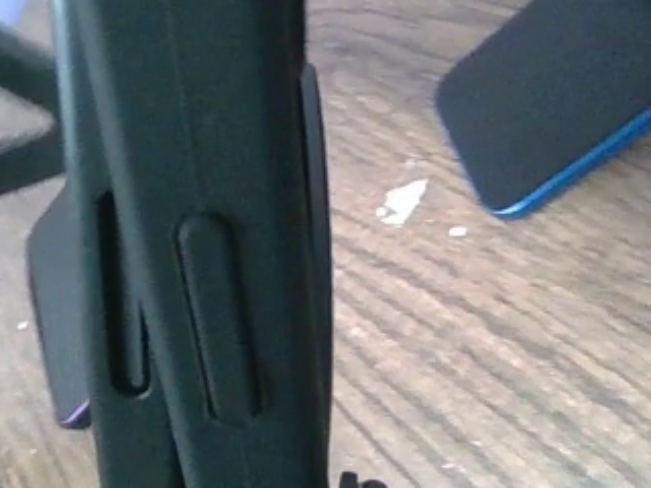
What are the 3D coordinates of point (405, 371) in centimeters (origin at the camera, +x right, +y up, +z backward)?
(2.8, -4.5, -28.2)

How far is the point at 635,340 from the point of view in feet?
0.76

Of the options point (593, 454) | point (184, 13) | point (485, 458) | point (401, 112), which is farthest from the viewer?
point (401, 112)

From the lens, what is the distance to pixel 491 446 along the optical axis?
25.1 cm

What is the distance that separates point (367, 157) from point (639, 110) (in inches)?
4.57

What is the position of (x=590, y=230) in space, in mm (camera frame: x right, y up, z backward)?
(83, 4, -252)

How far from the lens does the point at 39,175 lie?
0.560 ft

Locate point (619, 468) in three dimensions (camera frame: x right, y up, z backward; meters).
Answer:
(0.082, -0.063, -0.223)

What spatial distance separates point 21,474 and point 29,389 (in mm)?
49

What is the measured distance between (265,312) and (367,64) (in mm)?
306

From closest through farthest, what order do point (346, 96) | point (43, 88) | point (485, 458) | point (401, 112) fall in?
point (43, 88) → point (485, 458) → point (401, 112) → point (346, 96)

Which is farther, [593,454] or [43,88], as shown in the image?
[593,454]

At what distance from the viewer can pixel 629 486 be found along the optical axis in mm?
219

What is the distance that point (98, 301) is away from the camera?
0.201ft

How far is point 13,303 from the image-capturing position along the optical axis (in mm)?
504

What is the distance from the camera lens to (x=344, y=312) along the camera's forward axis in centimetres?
31.0

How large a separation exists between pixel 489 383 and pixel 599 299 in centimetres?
4.4

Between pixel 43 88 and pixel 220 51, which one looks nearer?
pixel 220 51

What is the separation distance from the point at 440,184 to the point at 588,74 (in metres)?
0.07

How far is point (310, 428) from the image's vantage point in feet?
0.20

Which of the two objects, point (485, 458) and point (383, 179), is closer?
point (485, 458)

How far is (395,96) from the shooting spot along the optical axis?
330 mm

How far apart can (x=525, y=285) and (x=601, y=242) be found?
28mm
